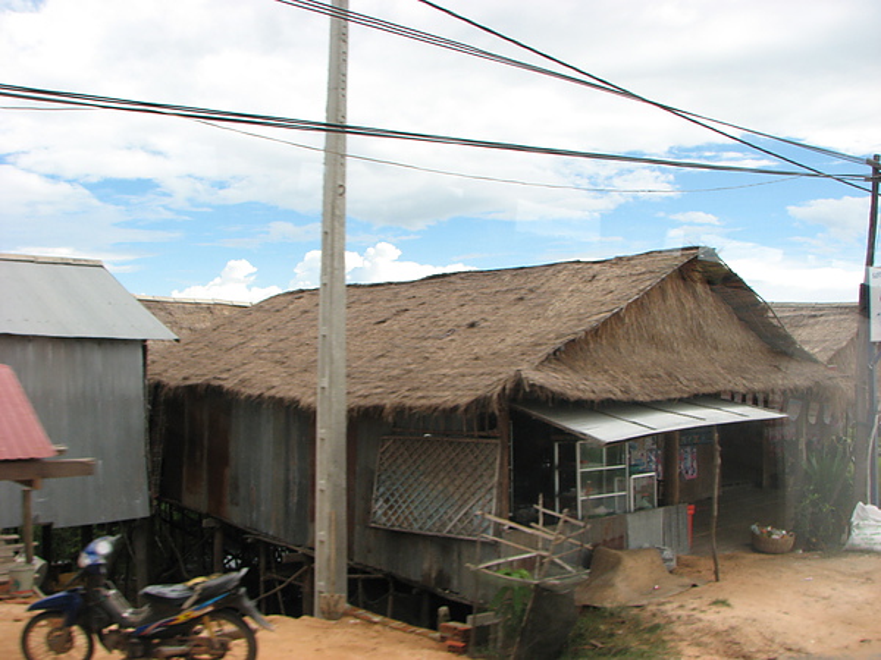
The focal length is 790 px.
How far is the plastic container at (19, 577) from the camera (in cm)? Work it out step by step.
Edges: (21, 562), (21, 597)
Actual span ≈ 40.7 cm
Span in pixels = 597 - 562 = 35 px
Distance from the camera = focal length · actual span / span in pixels = 790 · 40.7 / 35 = 918.7 cm
